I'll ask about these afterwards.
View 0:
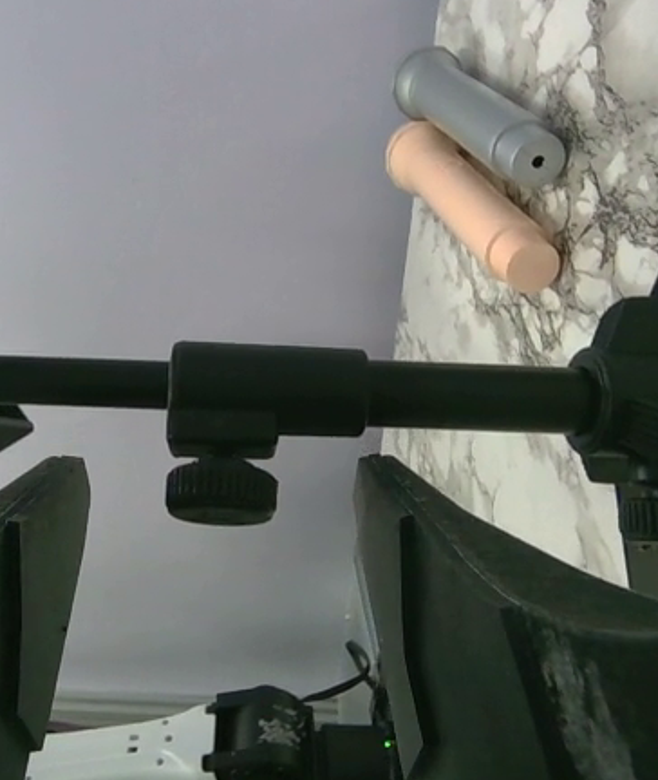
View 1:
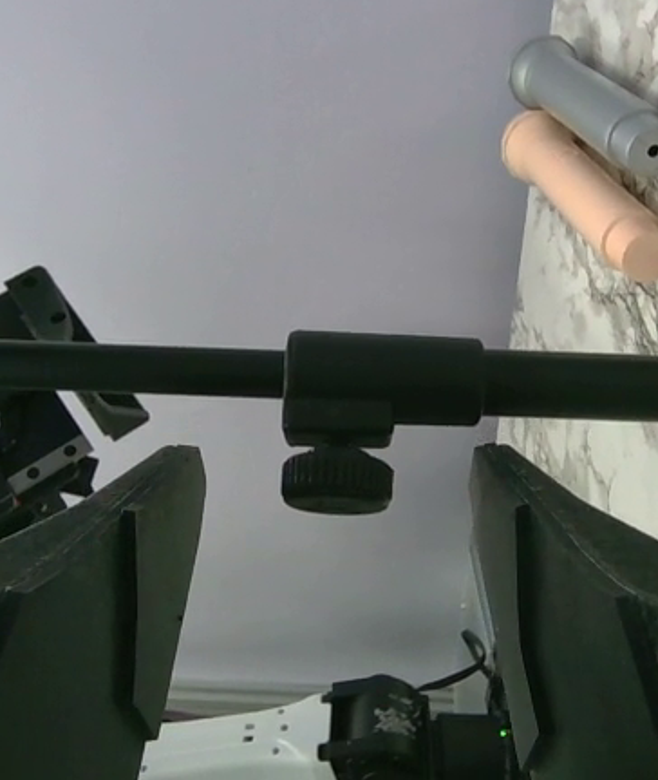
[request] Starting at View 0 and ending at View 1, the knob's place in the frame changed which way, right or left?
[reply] right
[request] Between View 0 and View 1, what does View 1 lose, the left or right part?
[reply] right
